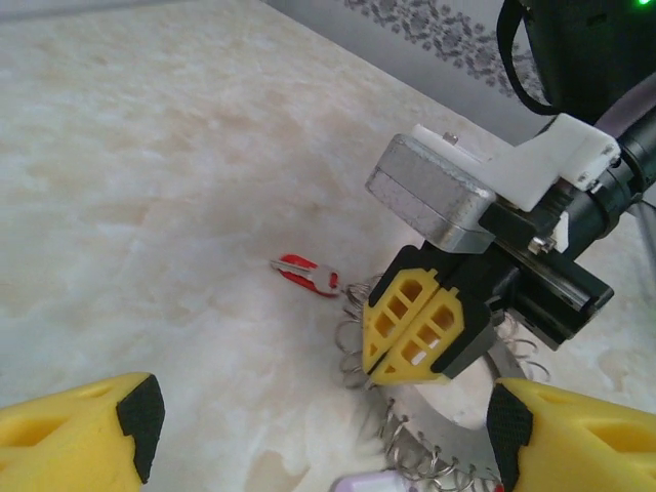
Query: From where this photo was taken, how far away is the spot at (342, 217)?
Result: The spot at (342, 217) sits about 352 mm away.
Query: From where this photo was taken, how far away is the spot at (261, 279)?
Result: The spot at (261, 279) sits about 277 mm away.
Query: From where this photo was taken, how far away is the spot at (173, 473)?
Result: The spot at (173, 473) sits about 184 mm away.
Query: From where this photo was taken, how far away is the spot at (25, 101)?
Result: The spot at (25, 101) sits about 313 mm away.
Query: From where this photo was taken, how far away is the spot at (482, 210)?
Result: The spot at (482, 210) sits about 126 mm away.
